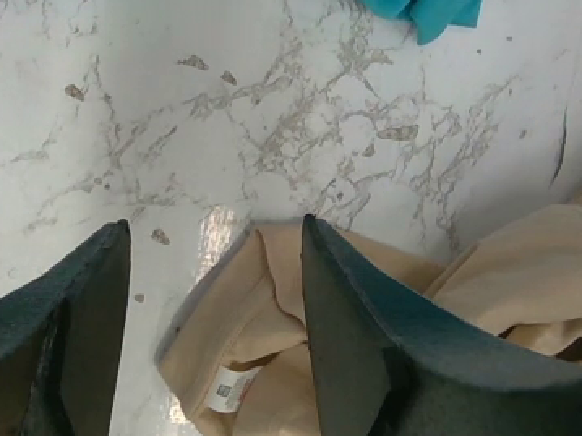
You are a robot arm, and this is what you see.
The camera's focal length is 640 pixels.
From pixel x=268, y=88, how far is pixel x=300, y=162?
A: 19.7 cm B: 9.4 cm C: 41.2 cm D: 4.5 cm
D
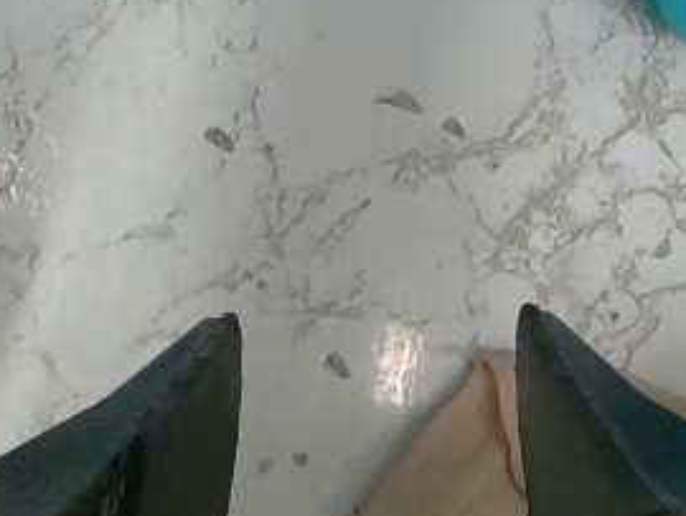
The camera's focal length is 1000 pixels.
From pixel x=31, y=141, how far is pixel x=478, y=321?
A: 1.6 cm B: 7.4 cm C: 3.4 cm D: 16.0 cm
D
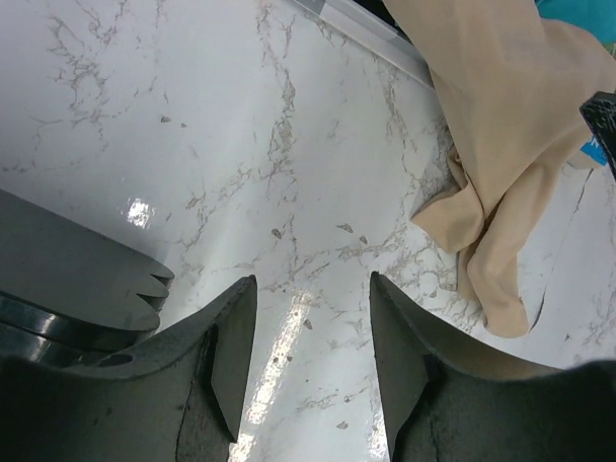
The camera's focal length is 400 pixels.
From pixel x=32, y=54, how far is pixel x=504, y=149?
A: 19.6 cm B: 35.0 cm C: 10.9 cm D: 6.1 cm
B
